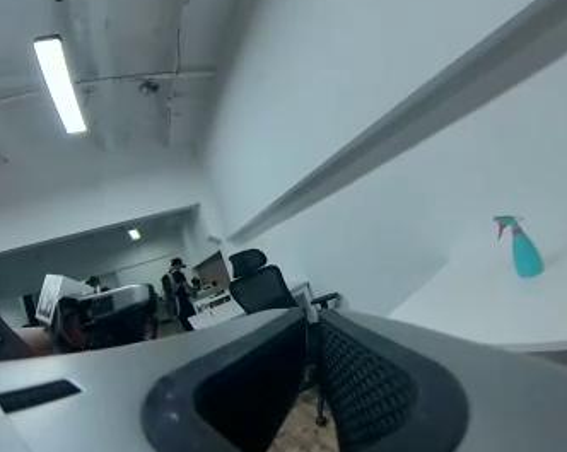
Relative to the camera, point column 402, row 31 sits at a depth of 74 centimeters.
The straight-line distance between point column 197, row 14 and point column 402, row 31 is 179 centimeters.
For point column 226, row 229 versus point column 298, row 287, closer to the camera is point column 298, row 287.
